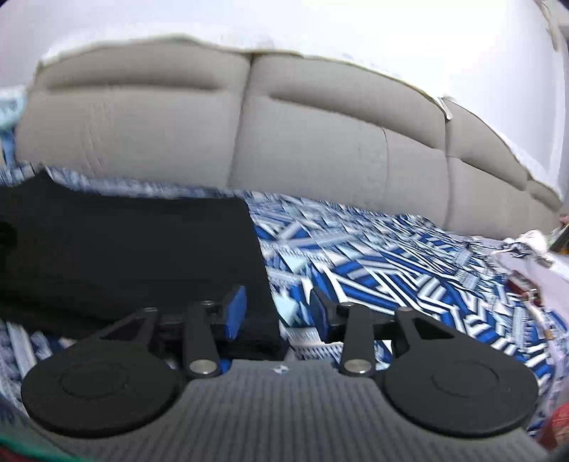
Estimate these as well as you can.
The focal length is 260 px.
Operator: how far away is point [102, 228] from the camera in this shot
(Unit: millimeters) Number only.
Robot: 194
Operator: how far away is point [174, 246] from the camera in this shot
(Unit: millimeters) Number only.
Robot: 191
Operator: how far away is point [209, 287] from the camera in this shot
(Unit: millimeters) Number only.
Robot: 157
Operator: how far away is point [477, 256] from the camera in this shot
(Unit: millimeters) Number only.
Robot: 379
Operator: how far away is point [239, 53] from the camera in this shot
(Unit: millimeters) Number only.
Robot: 568
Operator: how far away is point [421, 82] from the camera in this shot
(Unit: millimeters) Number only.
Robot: 709
